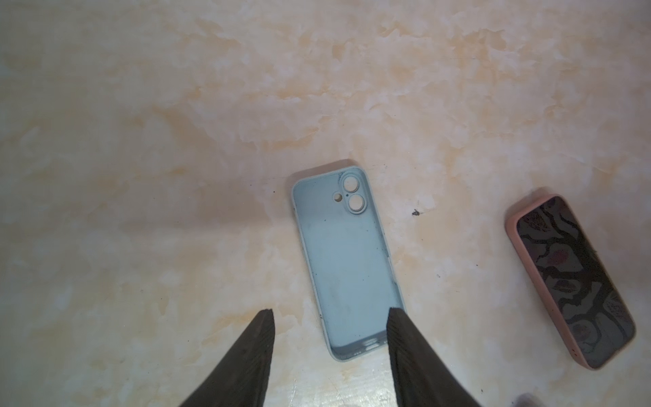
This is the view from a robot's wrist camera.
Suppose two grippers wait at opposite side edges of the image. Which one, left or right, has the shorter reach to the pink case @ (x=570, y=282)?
right
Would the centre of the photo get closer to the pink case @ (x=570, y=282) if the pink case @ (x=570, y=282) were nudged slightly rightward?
no
